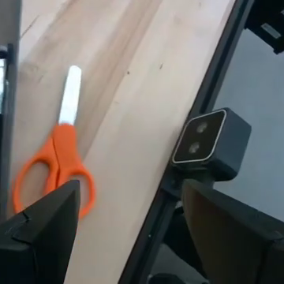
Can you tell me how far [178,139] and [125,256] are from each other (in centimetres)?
10.3

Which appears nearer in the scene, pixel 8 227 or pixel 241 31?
pixel 8 227

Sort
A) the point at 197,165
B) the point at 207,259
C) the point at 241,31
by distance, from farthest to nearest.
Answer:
the point at 241,31, the point at 197,165, the point at 207,259

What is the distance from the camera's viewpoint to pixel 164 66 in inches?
9.33

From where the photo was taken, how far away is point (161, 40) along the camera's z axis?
0.789ft

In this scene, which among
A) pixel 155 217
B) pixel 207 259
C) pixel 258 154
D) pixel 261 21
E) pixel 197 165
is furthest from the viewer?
pixel 258 154

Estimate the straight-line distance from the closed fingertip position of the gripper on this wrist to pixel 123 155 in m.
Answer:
0.095

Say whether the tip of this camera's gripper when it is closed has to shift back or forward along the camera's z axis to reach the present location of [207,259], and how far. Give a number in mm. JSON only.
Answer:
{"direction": "back", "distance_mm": 20}

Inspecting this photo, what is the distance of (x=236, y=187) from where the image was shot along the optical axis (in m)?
1.210

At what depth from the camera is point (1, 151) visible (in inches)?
6.38

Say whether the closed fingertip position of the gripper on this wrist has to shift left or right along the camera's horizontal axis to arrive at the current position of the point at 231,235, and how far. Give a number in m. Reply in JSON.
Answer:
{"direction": "right", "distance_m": 0.029}

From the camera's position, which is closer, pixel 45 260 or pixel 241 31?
pixel 45 260

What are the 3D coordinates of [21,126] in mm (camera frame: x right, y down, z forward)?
(-86, -11, 173)

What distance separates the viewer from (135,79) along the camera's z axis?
0.726 ft

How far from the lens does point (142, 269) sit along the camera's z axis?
0.626 ft

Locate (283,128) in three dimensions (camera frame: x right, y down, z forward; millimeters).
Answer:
(719, -70, 1403)

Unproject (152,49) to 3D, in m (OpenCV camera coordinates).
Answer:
(0.009, -0.084, 0.234)

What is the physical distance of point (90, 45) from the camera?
0.681 feet

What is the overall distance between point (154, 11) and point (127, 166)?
148 mm

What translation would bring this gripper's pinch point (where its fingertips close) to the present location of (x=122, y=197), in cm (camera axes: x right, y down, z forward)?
(-1.2, 2.2, 8.7)

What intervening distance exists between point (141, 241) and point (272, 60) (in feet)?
4.989

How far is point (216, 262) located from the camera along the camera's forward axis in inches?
3.30

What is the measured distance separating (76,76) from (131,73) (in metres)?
0.050

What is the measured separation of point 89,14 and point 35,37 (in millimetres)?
52

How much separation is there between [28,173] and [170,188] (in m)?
0.112

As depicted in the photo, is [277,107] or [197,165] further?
[277,107]

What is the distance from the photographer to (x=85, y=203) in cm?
18.3
